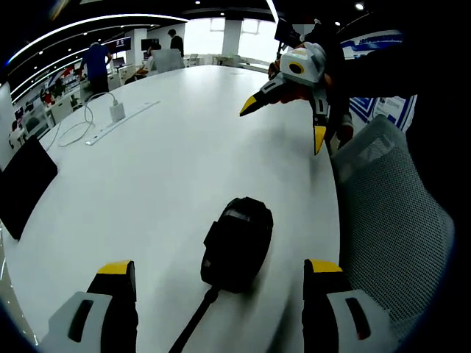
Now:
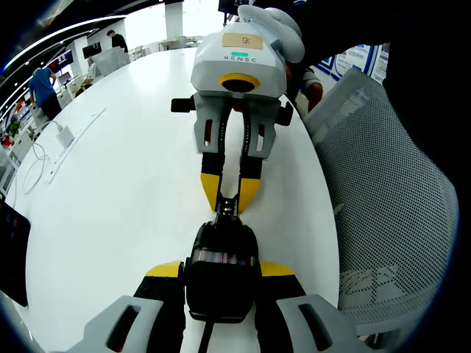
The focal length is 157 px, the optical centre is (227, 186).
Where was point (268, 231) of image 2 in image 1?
[280, 234]
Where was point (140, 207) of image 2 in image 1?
[176, 187]
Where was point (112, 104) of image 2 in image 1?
[165, 99]
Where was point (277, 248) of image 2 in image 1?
[284, 251]
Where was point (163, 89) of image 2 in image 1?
[213, 100]
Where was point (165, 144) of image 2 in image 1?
[209, 145]
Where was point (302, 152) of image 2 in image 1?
[323, 181]
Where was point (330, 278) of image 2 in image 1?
hidden
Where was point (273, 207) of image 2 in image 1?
[289, 216]
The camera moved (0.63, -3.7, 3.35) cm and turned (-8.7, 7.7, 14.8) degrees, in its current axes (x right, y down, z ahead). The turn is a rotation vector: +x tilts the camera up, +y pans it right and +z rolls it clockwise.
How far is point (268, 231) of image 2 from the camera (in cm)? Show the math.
Match in image 1: (280, 234)
Lens distortion: small
Without the rotation = (280, 234) rotated by (8.7, -7.7, -14.8) degrees = (263, 196)
Disparity in y = 196 - 231 = -35 px
Pixels from centre = 196 - 186 = 10 px
Depth = (focal length * move down - pixels from centre * move ahead) / disparity = (157 * (-3.7) - 10 * 3.35) / (-35) = (-580.9 - 33.5) / (-35) = -614.4 / (-35) = 17.6 cm
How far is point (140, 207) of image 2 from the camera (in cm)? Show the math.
Match in image 1: (176, 187)
Lens distortion: too large to triangulate
Depth by eye ~ 18.5 cm
